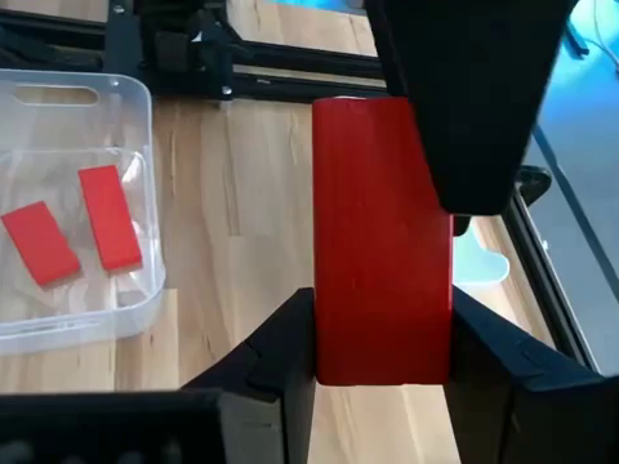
Between pixel (85, 320) and pixel (117, 49), the one lying at greater depth is pixel (117, 49).
Measured from the camera, the farther of pixel (107, 208) and pixel (441, 106) is pixel (107, 208).
With pixel (400, 44) set to zero depth, pixel (255, 233) sits at 33.3 centimetres.
Looking through the camera, pixel (129, 291) is about 34.3 centimetres away.
The straight-line distance between pixel (255, 233) and pixel (129, 291) is 11.9 centimetres.
